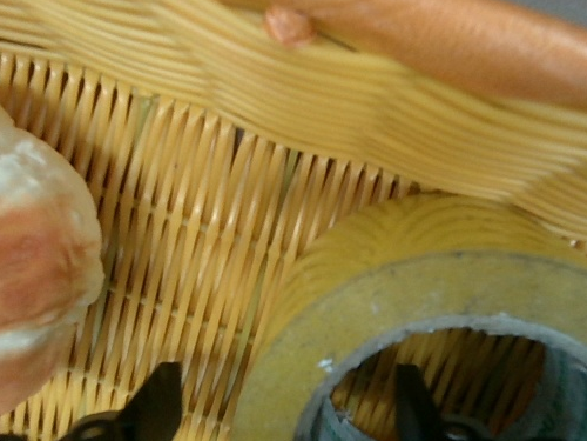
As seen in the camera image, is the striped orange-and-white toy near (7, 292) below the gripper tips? No.
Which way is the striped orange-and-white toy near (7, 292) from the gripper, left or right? Should be left.
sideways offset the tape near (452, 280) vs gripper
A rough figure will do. It's 4 cm to the right.
